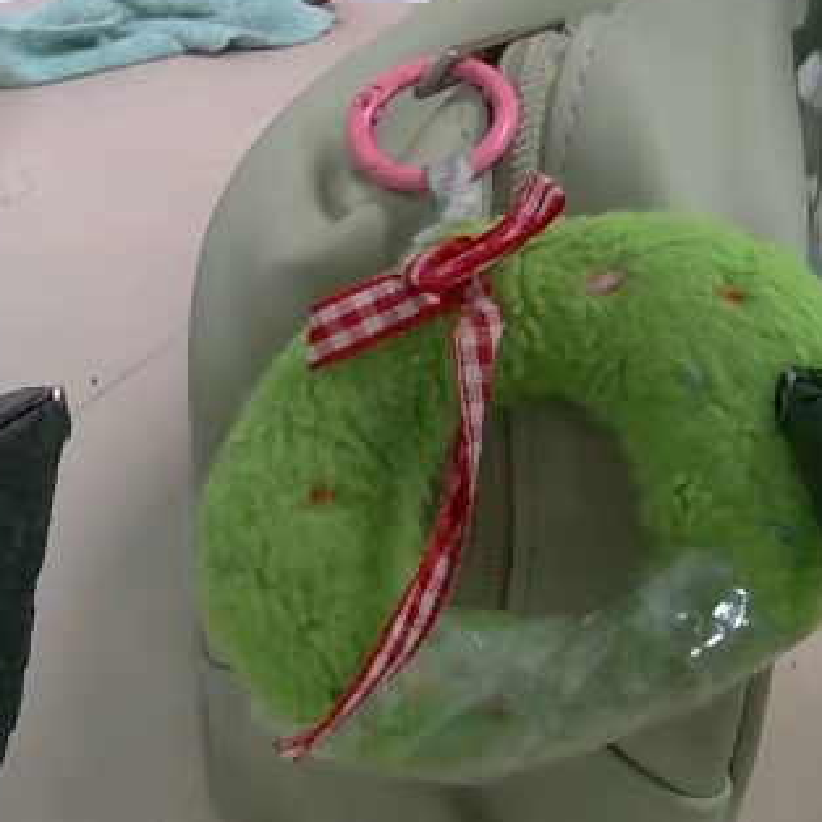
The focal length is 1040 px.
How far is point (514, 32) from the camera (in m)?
0.153
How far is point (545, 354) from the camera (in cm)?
11.3
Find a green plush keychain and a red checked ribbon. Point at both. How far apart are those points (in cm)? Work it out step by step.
Green plush keychain: pixel (663, 320), depth ≈ 10.9 cm
Red checked ribbon: pixel (443, 281), depth ≈ 11.1 cm
Gap across the image ≈ 2.3 cm
Depth gap = 11.1 - 10.9 = 0.2 cm
Total distance = sqrt(gap across the image^2 + depth gap^2) = sqrt(2.3^2 + 0.2^2) = 2.3 cm
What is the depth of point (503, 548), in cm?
12.7
